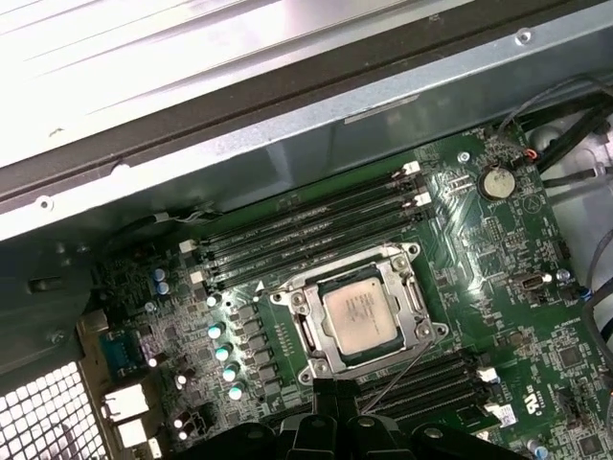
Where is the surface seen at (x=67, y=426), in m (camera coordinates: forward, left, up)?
(0.192, 0.123, -0.098)

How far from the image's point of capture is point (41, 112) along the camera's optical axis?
27.8cm

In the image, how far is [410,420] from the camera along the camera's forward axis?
238 millimetres

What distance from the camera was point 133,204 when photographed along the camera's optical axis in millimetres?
170

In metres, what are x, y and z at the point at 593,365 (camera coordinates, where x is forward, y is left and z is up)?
(0.246, -0.188, -0.086)

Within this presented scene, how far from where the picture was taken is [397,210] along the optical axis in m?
0.247

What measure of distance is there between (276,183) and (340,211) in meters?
0.052

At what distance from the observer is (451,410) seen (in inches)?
9.43

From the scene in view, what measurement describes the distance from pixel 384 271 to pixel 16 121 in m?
0.288

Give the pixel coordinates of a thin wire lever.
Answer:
(402,374)

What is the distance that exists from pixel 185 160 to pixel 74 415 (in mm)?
176

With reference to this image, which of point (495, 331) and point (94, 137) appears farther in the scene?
point (495, 331)

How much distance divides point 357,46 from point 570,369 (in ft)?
0.840

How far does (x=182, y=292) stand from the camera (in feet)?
0.823

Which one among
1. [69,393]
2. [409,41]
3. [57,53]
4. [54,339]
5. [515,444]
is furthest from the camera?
[57,53]

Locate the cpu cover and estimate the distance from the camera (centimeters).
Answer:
(409, 290), 24.2 centimeters

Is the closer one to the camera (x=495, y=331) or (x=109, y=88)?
(x=495, y=331)

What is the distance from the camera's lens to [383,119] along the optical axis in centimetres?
16.1

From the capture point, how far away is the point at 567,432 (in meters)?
0.244
